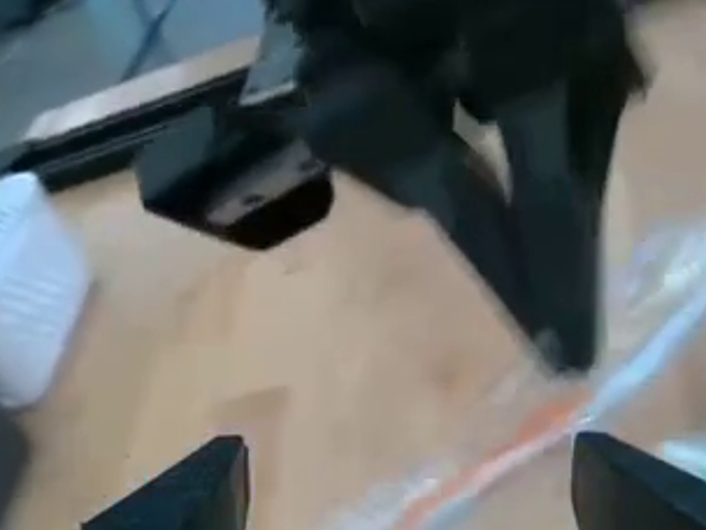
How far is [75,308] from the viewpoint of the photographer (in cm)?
51.5

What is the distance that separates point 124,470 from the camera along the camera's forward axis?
1.306 ft

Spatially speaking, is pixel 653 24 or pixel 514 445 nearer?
pixel 514 445

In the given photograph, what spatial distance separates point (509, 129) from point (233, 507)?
0.333 feet

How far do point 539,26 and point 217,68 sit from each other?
1.921 ft

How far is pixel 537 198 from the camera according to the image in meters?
0.156

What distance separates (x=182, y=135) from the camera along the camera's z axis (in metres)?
0.198

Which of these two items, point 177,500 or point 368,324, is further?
point 368,324

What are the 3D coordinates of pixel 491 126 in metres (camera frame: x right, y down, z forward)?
(0.030, -0.030, 0.167)

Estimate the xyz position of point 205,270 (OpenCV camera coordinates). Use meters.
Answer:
(-0.099, 0.005, 0.506)

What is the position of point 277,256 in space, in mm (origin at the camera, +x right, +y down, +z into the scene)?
(-49, -4, 485)

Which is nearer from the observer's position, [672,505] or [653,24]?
[672,505]

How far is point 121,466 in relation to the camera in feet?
1.318

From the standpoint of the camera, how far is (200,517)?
3.13 inches

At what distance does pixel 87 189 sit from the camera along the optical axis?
2.187 ft

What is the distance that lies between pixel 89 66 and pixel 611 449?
369.5 centimetres

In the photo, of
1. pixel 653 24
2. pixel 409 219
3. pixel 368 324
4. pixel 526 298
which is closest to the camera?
pixel 526 298

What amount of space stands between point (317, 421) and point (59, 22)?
434.1 cm

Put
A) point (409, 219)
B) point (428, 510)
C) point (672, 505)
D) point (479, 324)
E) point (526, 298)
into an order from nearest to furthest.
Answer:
point (672, 505)
point (526, 298)
point (428, 510)
point (479, 324)
point (409, 219)

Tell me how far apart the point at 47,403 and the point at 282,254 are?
176 millimetres

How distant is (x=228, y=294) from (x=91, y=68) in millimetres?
3265

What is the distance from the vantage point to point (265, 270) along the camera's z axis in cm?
47.9

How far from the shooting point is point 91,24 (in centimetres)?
390.4
